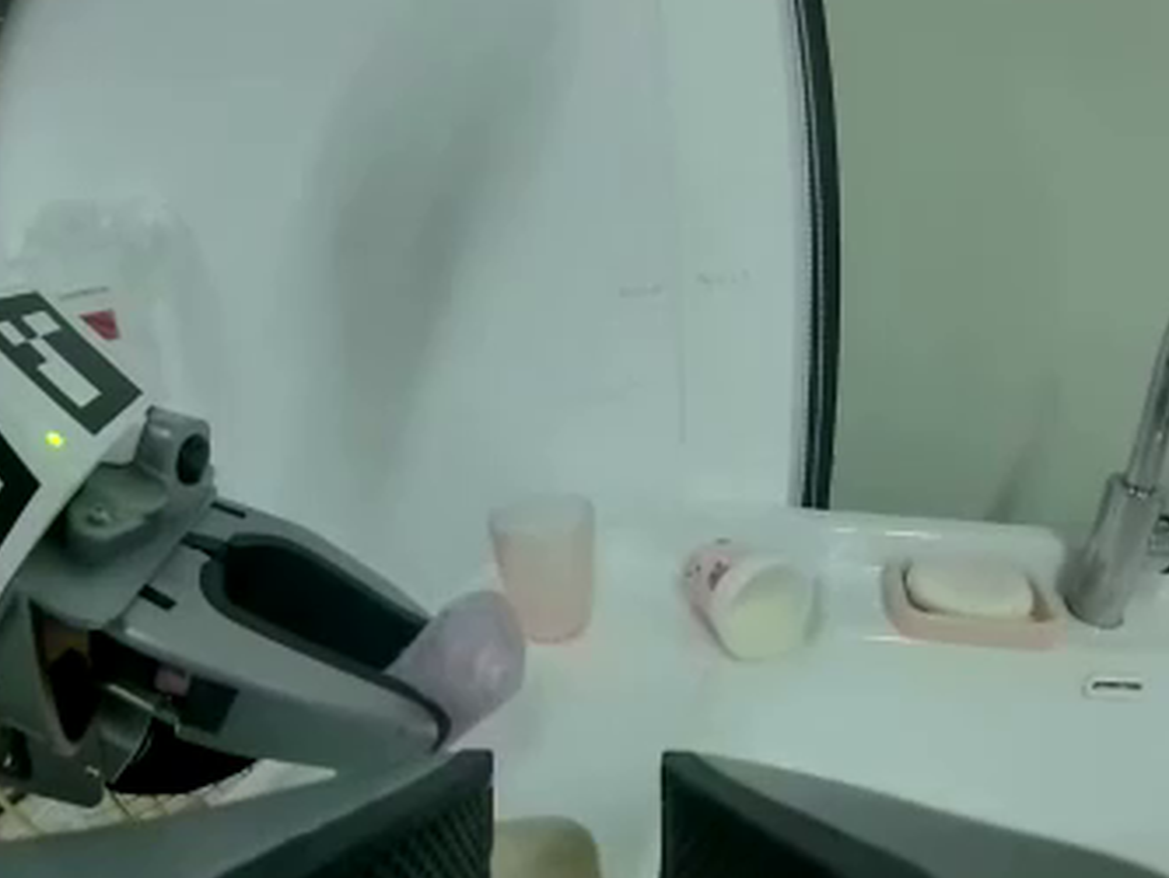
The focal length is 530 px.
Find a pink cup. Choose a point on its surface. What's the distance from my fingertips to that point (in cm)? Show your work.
Where the fingertips would meet: at (535, 736), depth ≈ 10.7 cm
Pink cup: at (544, 536), depth ≈ 35.3 cm
Ahead = object depth − fingertip depth = 35.3 − 10.7 = 24.6 cm
Right of the fingertips ≈ -0.9 cm
Down from the fingertips ≈ -2.0 cm
Total distance = √(ahead² + right² + down²) = √(24.6² + (-0.9)² + (-2.0)²) = 24.7 cm
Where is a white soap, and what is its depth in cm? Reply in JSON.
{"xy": [950, 582], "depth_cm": 32.9}
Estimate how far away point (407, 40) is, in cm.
44.6
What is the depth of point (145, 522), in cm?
13.1
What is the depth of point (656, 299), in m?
0.436
